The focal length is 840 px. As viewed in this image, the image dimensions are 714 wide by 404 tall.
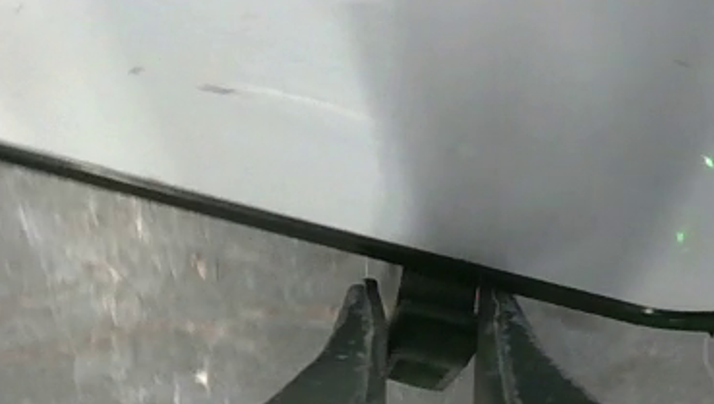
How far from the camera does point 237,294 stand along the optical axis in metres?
0.167

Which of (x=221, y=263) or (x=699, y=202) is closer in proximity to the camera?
(x=699, y=202)

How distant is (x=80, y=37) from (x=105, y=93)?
1.2 cm

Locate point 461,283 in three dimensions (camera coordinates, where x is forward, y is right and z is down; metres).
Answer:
(0.158, 0.020, 0.015)

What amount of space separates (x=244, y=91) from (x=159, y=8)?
0.71 inches

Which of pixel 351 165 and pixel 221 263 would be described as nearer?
pixel 351 165

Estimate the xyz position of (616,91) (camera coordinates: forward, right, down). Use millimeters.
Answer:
(116, 37, -16)

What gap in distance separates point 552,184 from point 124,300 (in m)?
0.088

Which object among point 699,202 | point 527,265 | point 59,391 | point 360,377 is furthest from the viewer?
point 59,391

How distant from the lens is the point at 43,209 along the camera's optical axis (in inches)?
6.54

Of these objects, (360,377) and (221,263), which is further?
(221,263)

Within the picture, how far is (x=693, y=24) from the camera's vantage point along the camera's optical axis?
0.105m

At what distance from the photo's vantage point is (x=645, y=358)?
16.3 centimetres

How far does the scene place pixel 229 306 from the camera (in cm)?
16.8

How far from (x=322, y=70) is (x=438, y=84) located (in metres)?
0.017

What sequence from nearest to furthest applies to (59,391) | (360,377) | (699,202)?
(360,377) → (699,202) → (59,391)

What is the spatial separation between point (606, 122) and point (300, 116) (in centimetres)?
4.8

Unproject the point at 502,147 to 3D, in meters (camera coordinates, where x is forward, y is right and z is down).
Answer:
(0.130, 0.023, -0.009)

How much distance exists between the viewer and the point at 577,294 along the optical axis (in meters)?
0.157

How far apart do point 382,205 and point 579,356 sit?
53 millimetres

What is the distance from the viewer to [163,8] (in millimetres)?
123

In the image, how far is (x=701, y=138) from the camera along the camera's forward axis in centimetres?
12.0

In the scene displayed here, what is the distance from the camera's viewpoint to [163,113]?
0.142 meters
